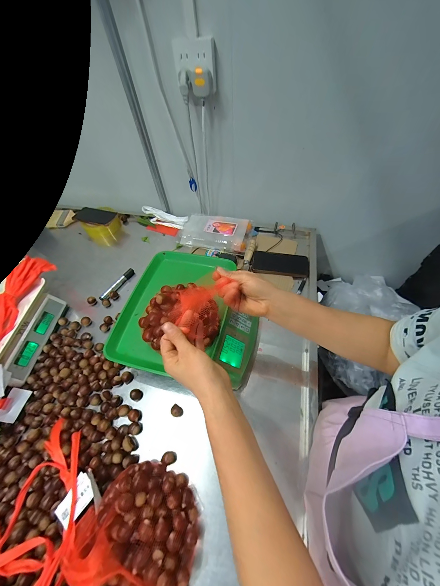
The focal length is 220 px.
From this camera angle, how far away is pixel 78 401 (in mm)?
468

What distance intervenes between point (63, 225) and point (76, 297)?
0.359m

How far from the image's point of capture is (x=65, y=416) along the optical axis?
0.456 meters

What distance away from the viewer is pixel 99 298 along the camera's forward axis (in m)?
0.621

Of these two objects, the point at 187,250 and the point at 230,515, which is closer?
the point at 230,515

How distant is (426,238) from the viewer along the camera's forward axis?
0.734 m

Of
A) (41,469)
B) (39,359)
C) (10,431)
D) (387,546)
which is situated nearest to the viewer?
(387,546)

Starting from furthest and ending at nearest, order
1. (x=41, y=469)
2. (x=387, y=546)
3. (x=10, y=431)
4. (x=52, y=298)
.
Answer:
1. (x=52, y=298)
2. (x=10, y=431)
3. (x=41, y=469)
4. (x=387, y=546)

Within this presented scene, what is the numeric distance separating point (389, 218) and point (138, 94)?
831 mm

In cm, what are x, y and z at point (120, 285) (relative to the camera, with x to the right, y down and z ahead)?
(-30.3, -2.2, 65.5)

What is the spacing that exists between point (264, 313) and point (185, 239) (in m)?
0.429

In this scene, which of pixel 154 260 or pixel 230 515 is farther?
pixel 154 260

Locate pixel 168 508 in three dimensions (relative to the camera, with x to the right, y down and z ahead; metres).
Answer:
(-0.084, 0.353, 0.353)

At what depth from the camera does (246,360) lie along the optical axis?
485mm

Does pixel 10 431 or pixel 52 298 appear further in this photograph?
pixel 52 298

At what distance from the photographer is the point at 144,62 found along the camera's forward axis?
476 mm

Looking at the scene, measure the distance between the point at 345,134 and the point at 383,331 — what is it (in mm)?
479

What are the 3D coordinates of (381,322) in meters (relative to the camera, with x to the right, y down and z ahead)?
(0.266, 0.049, 0.356)

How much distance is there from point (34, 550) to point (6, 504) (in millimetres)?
95

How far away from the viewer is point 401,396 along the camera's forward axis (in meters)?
0.237

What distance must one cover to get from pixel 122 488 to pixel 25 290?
19.70 inches

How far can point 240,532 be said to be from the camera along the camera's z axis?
0.198m

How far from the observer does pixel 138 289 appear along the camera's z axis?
1.649ft
